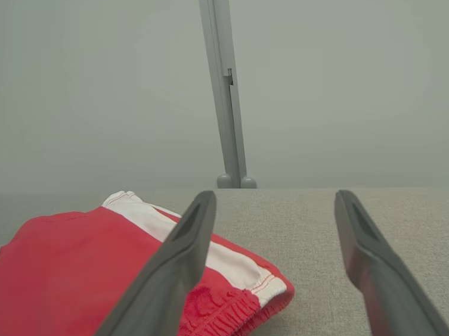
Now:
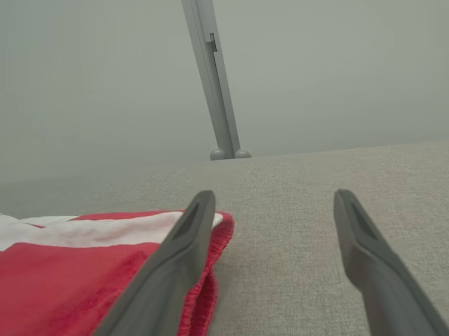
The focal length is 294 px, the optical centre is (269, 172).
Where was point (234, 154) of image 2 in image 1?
[240, 181]
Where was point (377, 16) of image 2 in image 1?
[384, 65]
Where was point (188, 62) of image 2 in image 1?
[205, 92]
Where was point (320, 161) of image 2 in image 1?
[322, 200]
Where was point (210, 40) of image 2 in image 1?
[228, 74]
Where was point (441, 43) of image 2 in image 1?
[443, 93]
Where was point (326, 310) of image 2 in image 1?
out of view
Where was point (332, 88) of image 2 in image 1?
[338, 126]
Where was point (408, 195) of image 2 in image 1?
[401, 240]
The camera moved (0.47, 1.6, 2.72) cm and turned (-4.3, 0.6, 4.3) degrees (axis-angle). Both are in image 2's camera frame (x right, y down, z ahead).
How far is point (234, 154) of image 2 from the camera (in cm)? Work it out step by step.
Same point in image 1: (240, 181)
Lens distortion: small
With the camera's turn undone = (240, 181) rotated by (4.3, -0.6, -4.3) degrees = (237, 161)
Shift in y = 161 − 154 = 7 px, too small to triangulate
Estimated depth ≈ 74.8 cm
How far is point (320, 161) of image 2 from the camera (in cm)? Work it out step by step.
Same point in image 1: (322, 200)
Lens distortion: small
With the camera's turn undone = (322, 200) rotated by (4.3, -0.6, -4.3) degrees = (320, 174)
Shift in y = 174 − 161 = 13 px
Pixels from centre = 174 − 172 = 2 px
Depth = (focal length × move down − pixels from centre × move ahead) ÷ shift = (294 × 1.6 − 2 × 2.72) ÷ 13 = (470.4 − 5.44) ÷ 13 = 464.96 ÷ 13 = 35.8 cm
